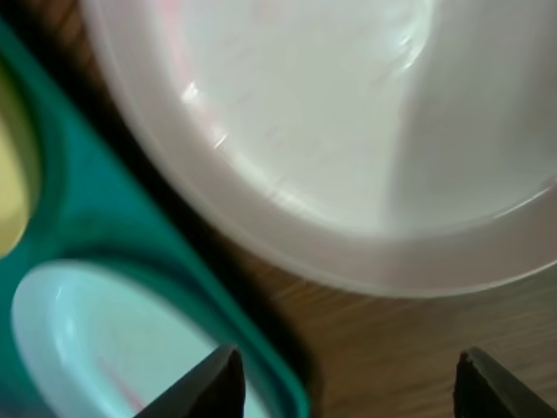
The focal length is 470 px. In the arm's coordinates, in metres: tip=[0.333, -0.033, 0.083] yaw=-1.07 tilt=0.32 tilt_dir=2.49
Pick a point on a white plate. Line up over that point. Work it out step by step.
White plate: pixel (417, 107)
Where the gripper would land: (420, 173)
Error right in the picture ~ -0.003 m
Error up in the picture ~ 0.024 m
Picture right, in the arm's axes = (cos(yaw), sin(yaw)) = (cos(-1.07), sin(-1.07)) = (0.480, -0.877)
Picture up, in the arm's axes = (-sin(yaw), cos(yaw)) = (0.877, 0.480)
Move = error right * picture right + error up * picture up = -0.003 * (0.480, -0.877) + 0.024 * (0.877, 0.480) = (0.020, 0.014) m
Target = tip + move = (0.333, -0.033) + (0.020, 0.014) = (0.353, -0.019) m
Length of the move = sqrt(0.020**2 + 0.014**2) = 0.024 m
Already lined up (within 0.02 m)? 0.024 >= 0.02, so no
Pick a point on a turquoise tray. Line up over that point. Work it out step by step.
Turquoise tray: pixel (98, 223)
Where the gripper would land: (420, 173)
Error right in the picture ~ -0.159 m
Error up in the picture ~ -0.055 m
Picture right, in the arm's axes = (cos(yaw), sin(yaw)) = (cos(-1.07), sin(-1.07)) = (0.480, -0.877)
Picture up, in the arm's axes = (-sin(yaw), cos(yaw)) = (0.877, 0.480)
Move = error right * picture right + error up * picture up = -0.159 * (0.480, -0.877) + (-0.055) * (0.877, 0.480) = (-0.125, 0.113) m
Target = tip + move = (0.333, -0.033) + (-0.125, 0.113) = (0.208, 0.080) m
Length of the move = sqrt((-0.125)**2 + 0.113**2) = 0.169 m
Already lined up (within 0.02 m)? 0.169 >= 0.02, so no
